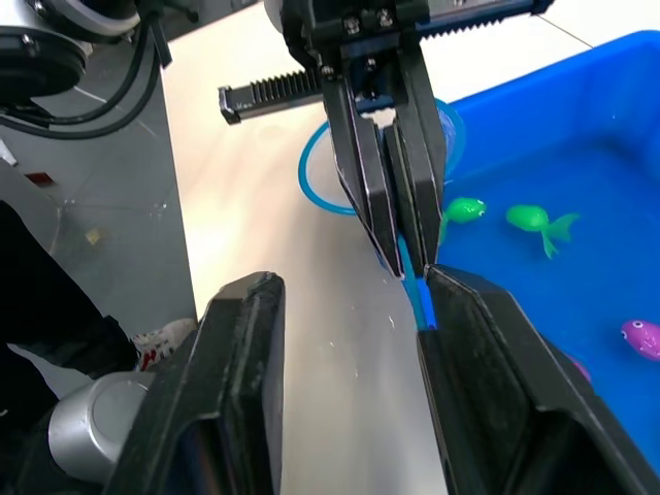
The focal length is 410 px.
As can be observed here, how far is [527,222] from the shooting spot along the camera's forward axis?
0.234m

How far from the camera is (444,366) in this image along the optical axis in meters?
0.078

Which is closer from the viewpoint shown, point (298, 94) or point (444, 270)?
point (444, 270)

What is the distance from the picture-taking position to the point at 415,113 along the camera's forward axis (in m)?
0.124

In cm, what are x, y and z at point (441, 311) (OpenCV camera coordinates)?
(2.3, 1.4, 8.3)

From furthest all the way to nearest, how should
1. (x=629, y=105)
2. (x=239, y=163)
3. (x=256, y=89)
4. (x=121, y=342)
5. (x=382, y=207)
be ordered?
(x=121, y=342)
(x=239, y=163)
(x=629, y=105)
(x=256, y=89)
(x=382, y=207)

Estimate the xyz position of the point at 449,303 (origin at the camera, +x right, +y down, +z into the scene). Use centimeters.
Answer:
(2.3, 1.1, 7.9)

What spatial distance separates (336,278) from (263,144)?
0.174m

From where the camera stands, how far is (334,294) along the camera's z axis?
0.256m

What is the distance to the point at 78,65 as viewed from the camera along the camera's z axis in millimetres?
225

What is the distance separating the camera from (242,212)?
333 millimetres

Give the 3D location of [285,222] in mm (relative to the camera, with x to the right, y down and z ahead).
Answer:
(-34, -17, 311)

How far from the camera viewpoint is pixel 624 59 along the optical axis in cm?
23.0

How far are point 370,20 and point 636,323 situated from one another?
7.21 inches

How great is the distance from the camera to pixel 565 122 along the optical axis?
0.257m

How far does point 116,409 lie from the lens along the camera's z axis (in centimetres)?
34.2

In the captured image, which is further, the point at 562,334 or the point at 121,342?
the point at 121,342

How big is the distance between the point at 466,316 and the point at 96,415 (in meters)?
0.364

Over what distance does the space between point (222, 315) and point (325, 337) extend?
17.9 centimetres

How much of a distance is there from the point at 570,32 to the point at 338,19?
0.310m

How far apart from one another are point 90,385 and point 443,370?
1.233 ft

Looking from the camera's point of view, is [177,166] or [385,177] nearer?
[385,177]

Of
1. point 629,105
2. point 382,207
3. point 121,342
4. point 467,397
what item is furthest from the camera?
point 121,342
